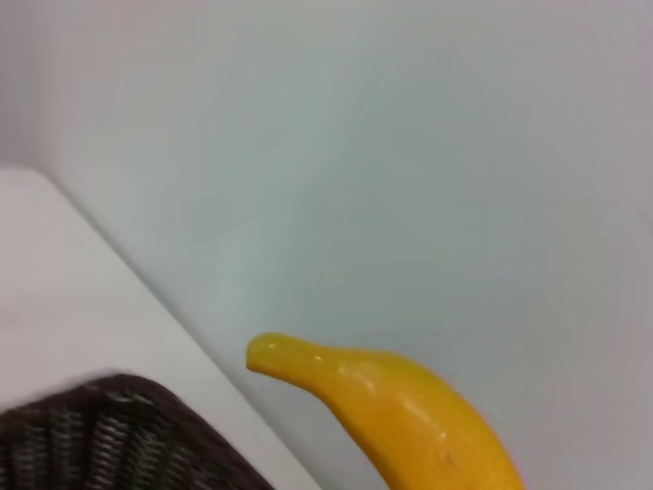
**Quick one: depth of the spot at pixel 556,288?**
36.3 cm

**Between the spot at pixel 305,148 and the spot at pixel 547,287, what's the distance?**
20.2 cm

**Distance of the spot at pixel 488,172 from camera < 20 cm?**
No

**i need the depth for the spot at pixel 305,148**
46.4 cm

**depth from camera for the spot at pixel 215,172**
53.5 cm

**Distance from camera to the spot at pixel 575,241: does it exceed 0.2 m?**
Yes

